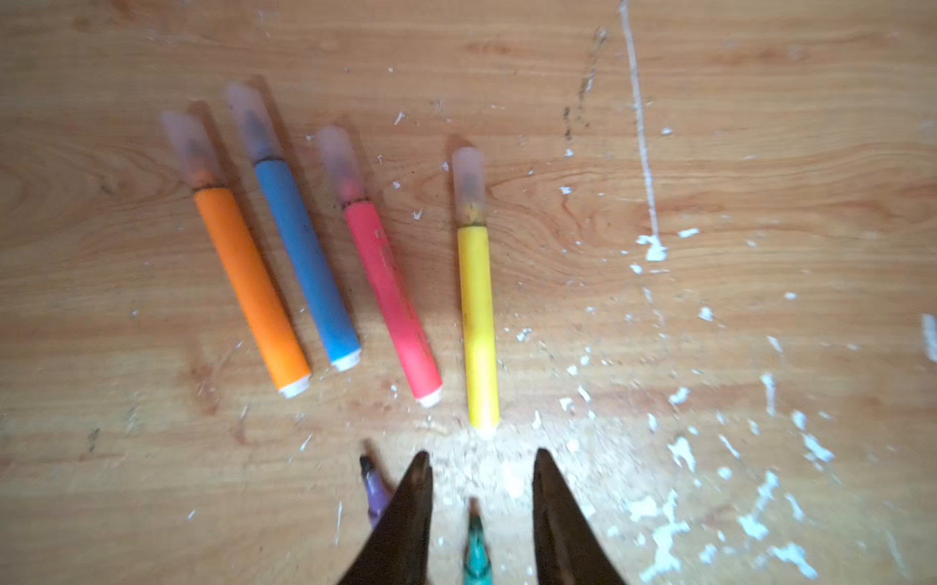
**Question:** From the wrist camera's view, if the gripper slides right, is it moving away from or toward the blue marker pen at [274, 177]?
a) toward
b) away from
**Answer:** b

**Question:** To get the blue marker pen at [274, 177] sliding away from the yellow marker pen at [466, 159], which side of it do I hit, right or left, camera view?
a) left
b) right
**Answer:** b

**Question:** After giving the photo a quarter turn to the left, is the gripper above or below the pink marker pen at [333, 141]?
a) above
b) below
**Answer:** a

